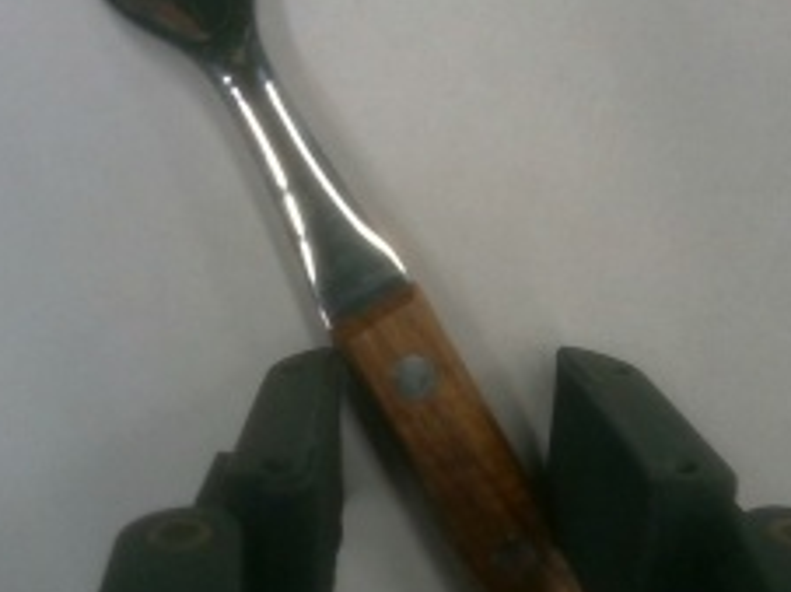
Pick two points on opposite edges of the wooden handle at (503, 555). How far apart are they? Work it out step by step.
Actual span ≈ 1.2 cm
Opposite edges: (465, 577), (545, 533)
Span in pixels = √((545 - 465)² + (577 - 533)²) = 91 px
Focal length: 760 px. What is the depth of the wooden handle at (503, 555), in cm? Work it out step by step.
Depth = focal length × actual span / span in pixels = 760 × 1.2 / 91 = 10.0 cm
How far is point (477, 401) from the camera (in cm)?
9.9
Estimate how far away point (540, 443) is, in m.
0.112
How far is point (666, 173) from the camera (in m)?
0.109
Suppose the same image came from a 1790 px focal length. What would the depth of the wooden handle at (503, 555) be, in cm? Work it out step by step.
Depth = focal length × actual span / span in pixels = 1790 × 1.2 / 91 = 23.6 cm
